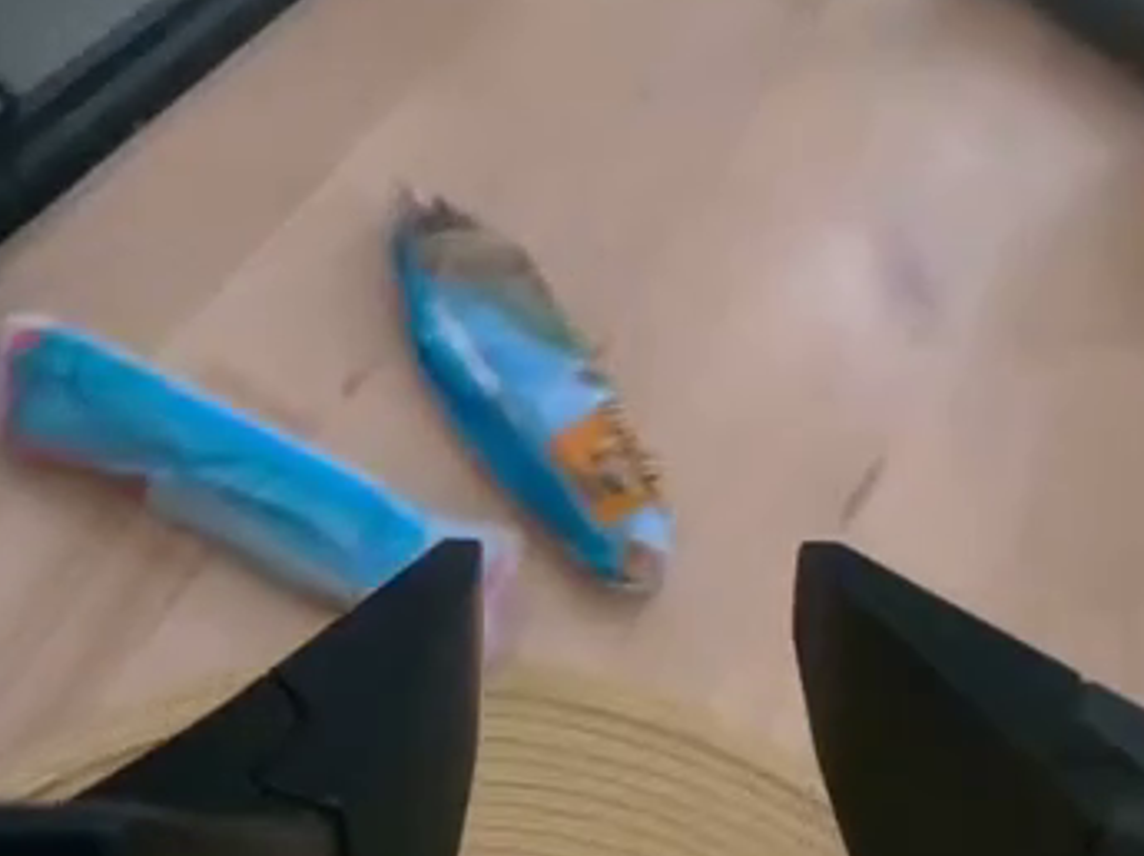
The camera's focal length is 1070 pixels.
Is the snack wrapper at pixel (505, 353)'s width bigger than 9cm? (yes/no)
no
